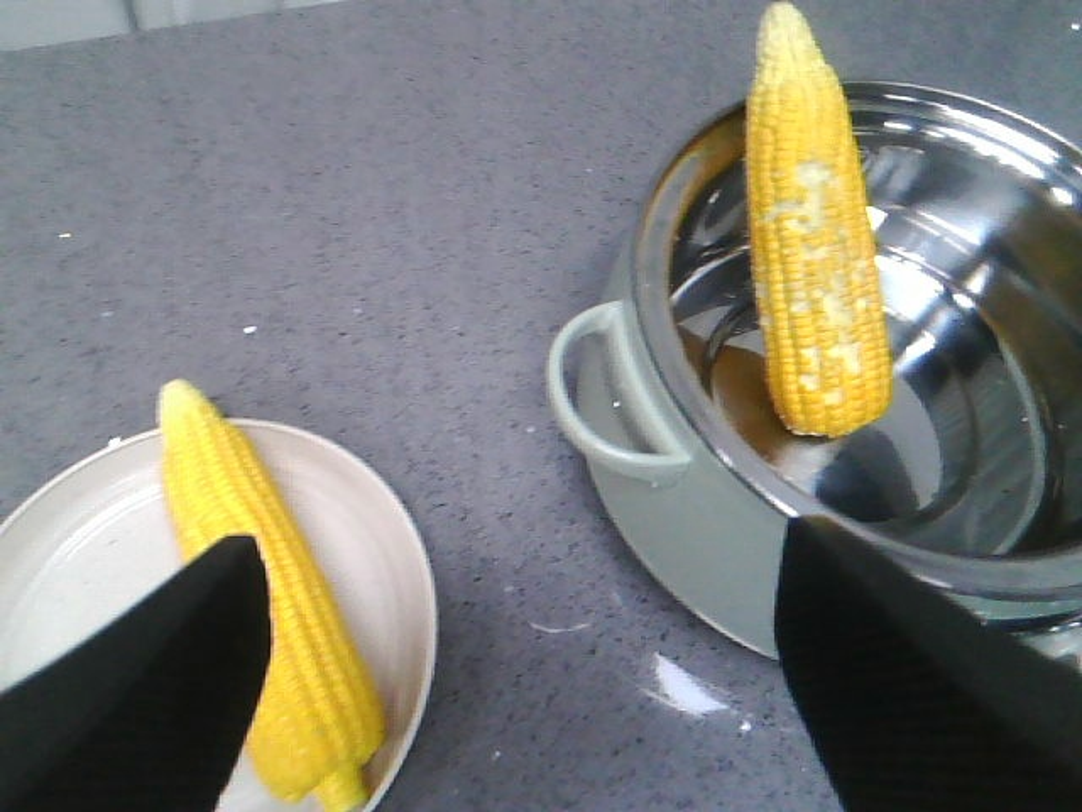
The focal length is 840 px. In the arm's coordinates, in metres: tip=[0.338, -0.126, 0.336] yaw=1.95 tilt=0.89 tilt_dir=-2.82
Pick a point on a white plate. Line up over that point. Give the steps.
White plate: at (88, 545)
Spot straight below the gripper: (464, 752)
Error right in the image ≈ -0.167 m
Error up in the image ≈ 0.083 m
Image right, in the arm's axes = (cos(yaw), sin(yaw)) = (cos(1.95), sin(1.95)) = (-0.370, 0.929)
Image up, in the arm's axes = (-sin(yaw), cos(yaw)) = (-0.929, -0.370)
Move = error right · image right + error up · image up = -0.167 · (-0.370, 0.929) + 0.083 · (-0.929, -0.370) = (-0.015, -0.186) m
New position = tip + move = (0.338, -0.126) + (-0.015, -0.186) = (0.323, -0.312) m
Distance to move = √((-0.015)² + (-0.186)²) = 0.187 m
Lined up already (within 0.02 m)? 0.187 ≥ 0.02, so no
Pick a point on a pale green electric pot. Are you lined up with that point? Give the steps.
Pale green electric pot: at (959, 482)
Spot straight below the gripper: (464, 752)
Error right in the image ≈ 0.220 m
Error up in the image ≈ 0.109 m
Image right, in the arm's axes = (cos(yaw), sin(yaw)) = (cos(1.95), sin(1.95)) = (-0.370, 0.929)
Image up, in the arm's axes = (-sin(yaw), cos(yaw)) = (-0.929, -0.370)
Move = error right · image right + error up · image up = 0.220 · (-0.370, 0.929) + 0.109 · (-0.929, -0.370) = (-0.183, 0.164) m
New position = tip + move = (0.338, -0.126) + (-0.183, 0.164) = (0.155, 0.038) m
Distance to move = √((-0.183)² + 0.164²) = 0.246 m
Lined up (within 0.02 m)? 0.246 ≥ 0.02, so no
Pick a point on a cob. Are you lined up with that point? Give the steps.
Cob: at (814, 241)
Spot straight below the gripper: (464, 752)
Error right in the image ≈ 0.129 m
Error up in the image ≈ 0.176 m
Image right, in the arm's axes = (cos(yaw), sin(yaw)) = (cos(1.95), sin(1.95)) = (-0.370, 0.929)
Image up, in the arm's axes = (-sin(yaw), cos(yaw)) = (-0.929, -0.370)
Move = error right · image right + error up · image up = 0.129 · (-0.370, 0.929) + 0.176 · (-0.929, -0.370) = (-0.211, 0.055) m
New position = tip + move = (0.338, -0.126) + (-0.211, 0.055) = (0.127, -0.071) m
Distance to move = √((-0.211)² + 0.055²) = 0.218 m
Lined up (within 0.02 m)? 0.218 ≥ 0.02, so no
